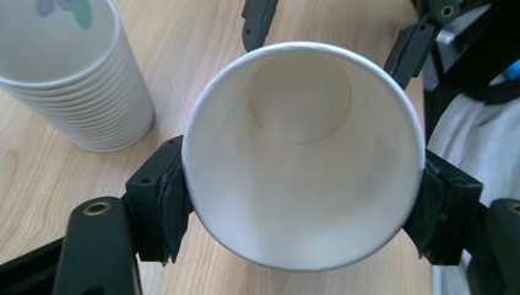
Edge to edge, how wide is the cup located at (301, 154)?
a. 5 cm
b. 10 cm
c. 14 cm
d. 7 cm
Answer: d
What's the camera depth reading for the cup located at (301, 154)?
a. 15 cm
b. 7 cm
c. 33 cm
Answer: a
